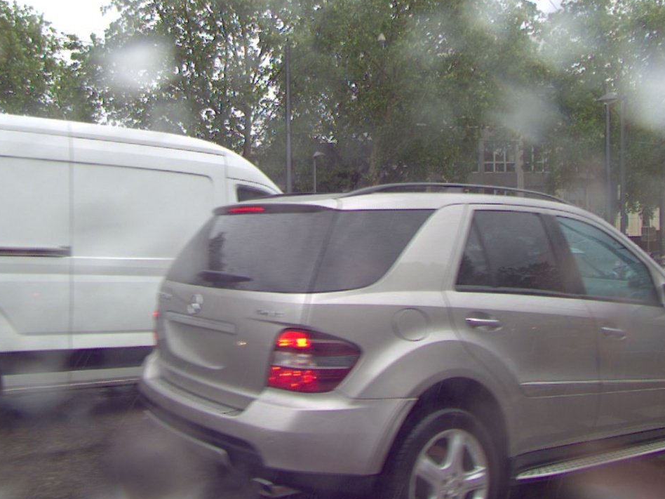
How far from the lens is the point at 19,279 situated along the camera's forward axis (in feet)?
16.5

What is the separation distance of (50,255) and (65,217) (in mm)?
310

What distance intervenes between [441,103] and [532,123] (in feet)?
60.1

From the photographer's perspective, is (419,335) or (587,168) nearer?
(419,335)

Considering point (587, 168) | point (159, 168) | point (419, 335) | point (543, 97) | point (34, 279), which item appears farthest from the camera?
point (587, 168)

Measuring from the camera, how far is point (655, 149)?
169 feet

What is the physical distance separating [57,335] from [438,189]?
52813mm

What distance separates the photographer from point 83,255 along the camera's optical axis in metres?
5.38

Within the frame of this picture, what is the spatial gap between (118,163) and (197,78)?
1.00m

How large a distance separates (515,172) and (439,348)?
65.8 metres

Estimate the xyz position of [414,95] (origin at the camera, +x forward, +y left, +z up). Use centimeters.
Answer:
(3606, -402, 756)

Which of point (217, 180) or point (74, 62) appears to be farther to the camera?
point (217, 180)

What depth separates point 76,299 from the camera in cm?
534

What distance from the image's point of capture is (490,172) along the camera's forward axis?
217 feet

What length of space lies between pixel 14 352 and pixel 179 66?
2.62 m

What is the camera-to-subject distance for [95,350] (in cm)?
544

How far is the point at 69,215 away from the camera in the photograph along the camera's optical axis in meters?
5.31

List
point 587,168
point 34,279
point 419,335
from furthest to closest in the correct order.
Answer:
1. point 587,168
2. point 34,279
3. point 419,335

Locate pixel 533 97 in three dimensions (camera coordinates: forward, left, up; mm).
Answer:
(50976, -13836, 10268)

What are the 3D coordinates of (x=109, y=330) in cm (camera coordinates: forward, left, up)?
(552, 185, -64)

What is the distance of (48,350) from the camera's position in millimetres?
5206

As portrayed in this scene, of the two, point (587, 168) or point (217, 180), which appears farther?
point (587, 168)

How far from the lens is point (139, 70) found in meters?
5.57
